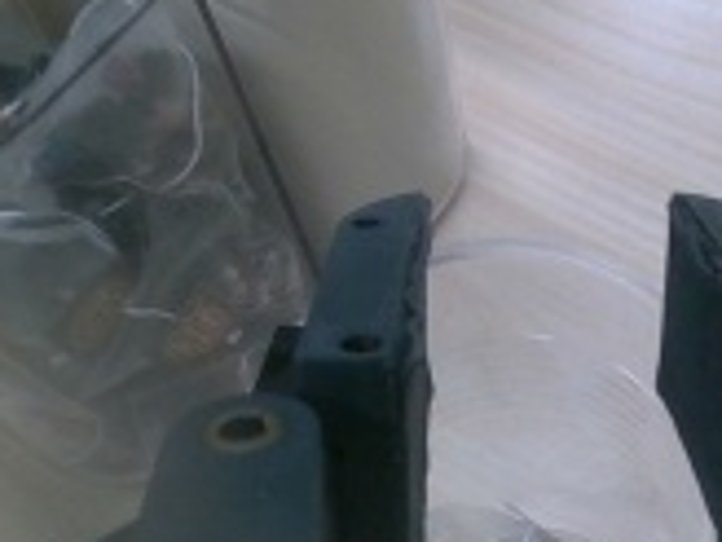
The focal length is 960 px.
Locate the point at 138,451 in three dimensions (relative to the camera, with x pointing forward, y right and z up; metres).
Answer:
(0.231, -0.051, -0.042)

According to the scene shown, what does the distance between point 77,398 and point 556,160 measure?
0.15m

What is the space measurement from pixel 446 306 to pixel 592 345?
4.0cm

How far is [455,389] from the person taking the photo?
0.788ft

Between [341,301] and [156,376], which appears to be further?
[156,376]

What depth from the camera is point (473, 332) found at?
25.0 cm

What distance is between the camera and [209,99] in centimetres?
18.7

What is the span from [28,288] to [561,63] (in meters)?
0.19

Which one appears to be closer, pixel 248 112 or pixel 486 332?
pixel 248 112

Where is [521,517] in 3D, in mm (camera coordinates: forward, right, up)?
(217, 37, -56)

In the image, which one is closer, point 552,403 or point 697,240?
point 697,240

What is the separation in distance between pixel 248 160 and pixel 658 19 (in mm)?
171

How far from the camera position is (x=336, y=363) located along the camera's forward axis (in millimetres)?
78

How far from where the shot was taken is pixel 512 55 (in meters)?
0.31

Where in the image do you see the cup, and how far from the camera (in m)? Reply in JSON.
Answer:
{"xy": [534, 517], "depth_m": 0.216}

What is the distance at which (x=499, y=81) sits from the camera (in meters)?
0.30

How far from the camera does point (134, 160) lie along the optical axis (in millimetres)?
185

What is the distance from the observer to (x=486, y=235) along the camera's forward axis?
0.881ft
